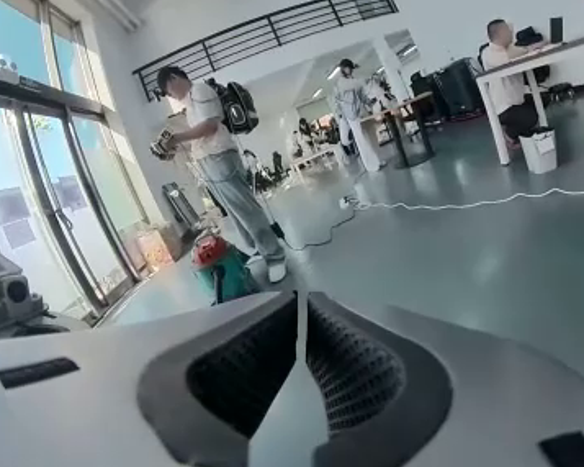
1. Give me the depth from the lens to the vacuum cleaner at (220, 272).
Roughly 1.56 m.
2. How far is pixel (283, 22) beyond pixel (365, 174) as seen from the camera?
0.63 m farther.
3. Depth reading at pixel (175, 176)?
I'd say 4.94 m.
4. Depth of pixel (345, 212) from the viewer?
2.38 m or so.
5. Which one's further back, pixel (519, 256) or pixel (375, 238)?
Pixel (375, 238) is further.
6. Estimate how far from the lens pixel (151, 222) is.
Depth: 3.90 m.
